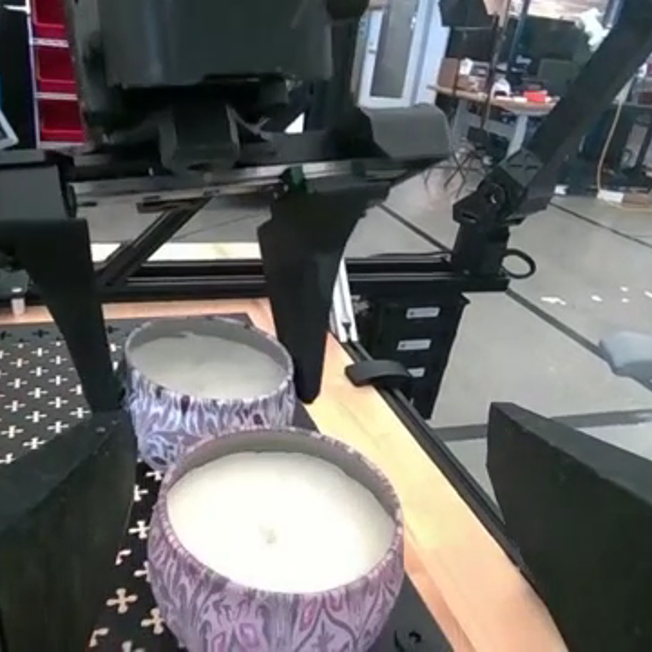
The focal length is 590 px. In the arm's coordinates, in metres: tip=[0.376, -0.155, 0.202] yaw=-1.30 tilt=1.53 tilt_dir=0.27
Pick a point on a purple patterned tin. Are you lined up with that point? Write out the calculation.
Purple patterned tin: at (205, 363)
Going straight down, the gripper lands at: (289, 602)
Offset right in the picture ≈ -0.028 m
Offset up in the picture ≈ 0.091 m
Picture right, in the arm's axes = (cos(yaw), sin(yaw)) = (cos(-1.30), sin(-1.30)) = (0.267, -0.964)
Picture up, in the arm's axes = (-sin(yaw), cos(yaw)) = (0.964, 0.267)
Move = offset right × picture right + offset up × picture up = -0.028 × (0.267, -0.964) + 0.091 × (0.964, 0.267) = (0.080, 0.051) m
New position = tip + move = (0.376, -0.155) + (0.080, 0.051) = (0.456, -0.104) m
Distance to move = √(0.080² + 0.051²) = 0.095 m
Lined up (within 0.02 m)? 0.095 ≥ 0.02, so no
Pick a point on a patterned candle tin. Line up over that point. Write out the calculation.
Patterned candle tin: at (176, 417)
Going straight down, the gripper lands at: (289, 602)
Offset right in the picture ≈ -0.034 m
Offset up in the picture ≈ 0.062 m
Picture right, in the arm's axes = (cos(yaw), sin(yaw)) = (cos(-1.30), sin(-1.30)) = (0.267, -0.964)
Picture up, in the arm's axes = (-sin(yaw), cos(yaw)) = (0.964, 0.267)
Move = offset right × picture right + offset up × picture up = -0.034 × (0.267, -0.964) + 0.062 × (0.964, 0.267) = (0.051, 0.049) m
New position = tip + move = (0.376, -0.155) + (0.051, 0.049) = (0.427, -0.106) m
Distance to move = √(0.051² + 0.049²) = 0.071 m
Lined up before moving (within 0.02 m)? 0.071 ≥ 0.02, so no
